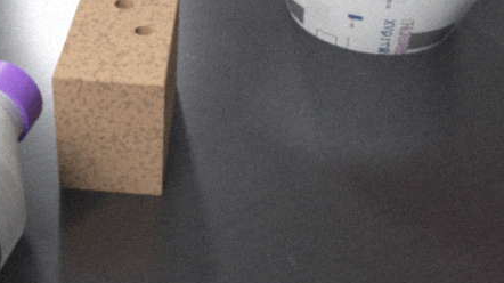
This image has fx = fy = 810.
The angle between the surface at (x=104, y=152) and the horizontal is 90°.
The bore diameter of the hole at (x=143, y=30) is 7 millimetres.
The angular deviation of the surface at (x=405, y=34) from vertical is 19°.
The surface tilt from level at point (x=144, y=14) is 0°.
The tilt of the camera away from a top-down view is 50°.
